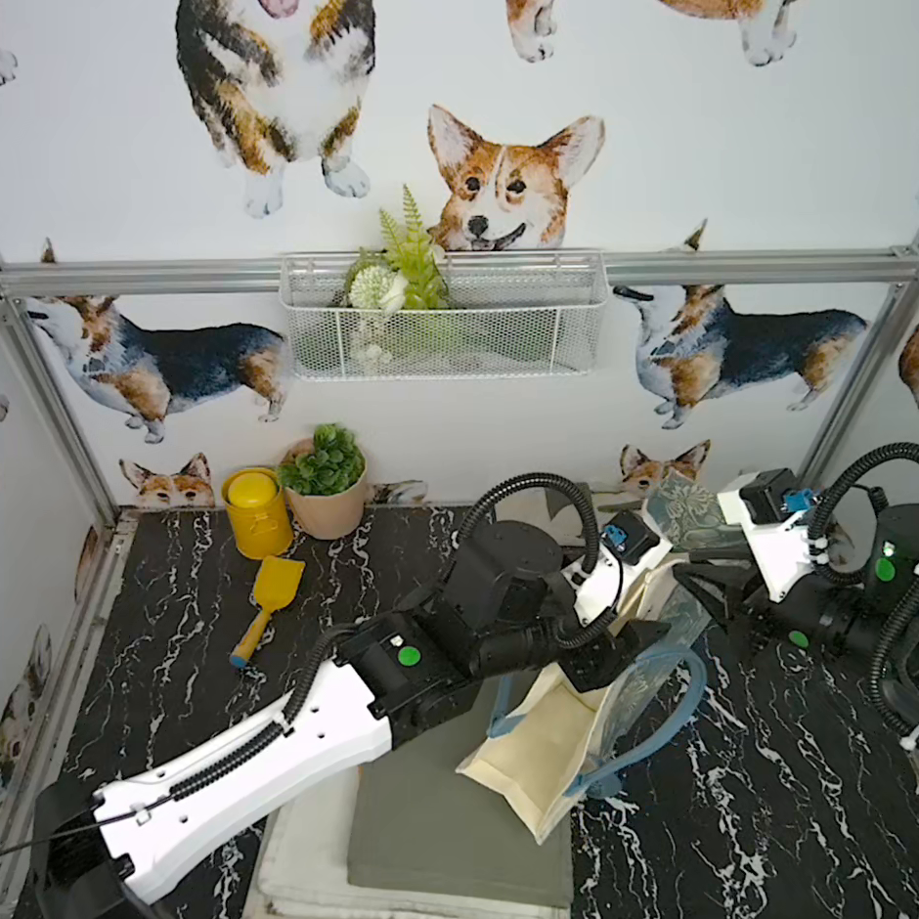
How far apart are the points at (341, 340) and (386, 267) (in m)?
0.100
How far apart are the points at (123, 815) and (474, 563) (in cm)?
26.4
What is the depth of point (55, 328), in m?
1.013
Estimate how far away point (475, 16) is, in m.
0.759
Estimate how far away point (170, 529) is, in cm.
121.4
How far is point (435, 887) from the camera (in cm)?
79.4
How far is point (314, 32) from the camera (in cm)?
76.4
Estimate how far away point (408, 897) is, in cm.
79.7
